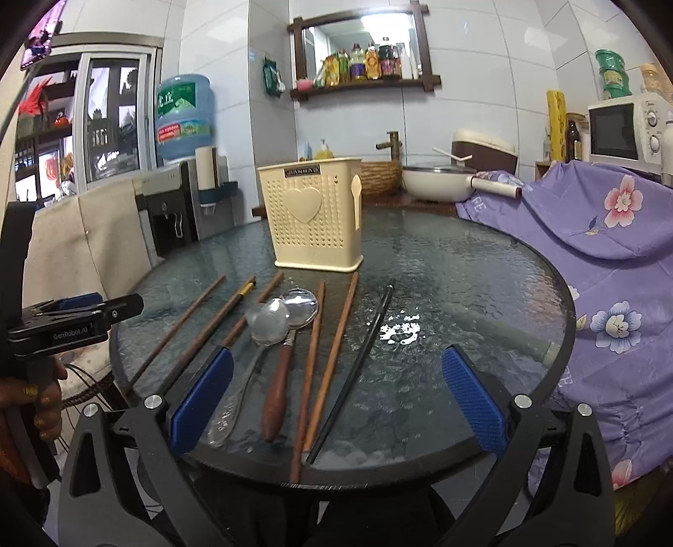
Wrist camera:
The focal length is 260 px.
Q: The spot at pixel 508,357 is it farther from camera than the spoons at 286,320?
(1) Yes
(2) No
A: (2)
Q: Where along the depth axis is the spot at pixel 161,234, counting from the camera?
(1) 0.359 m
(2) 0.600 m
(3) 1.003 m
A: (3)
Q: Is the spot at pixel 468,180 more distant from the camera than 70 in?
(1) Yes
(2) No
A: (2)
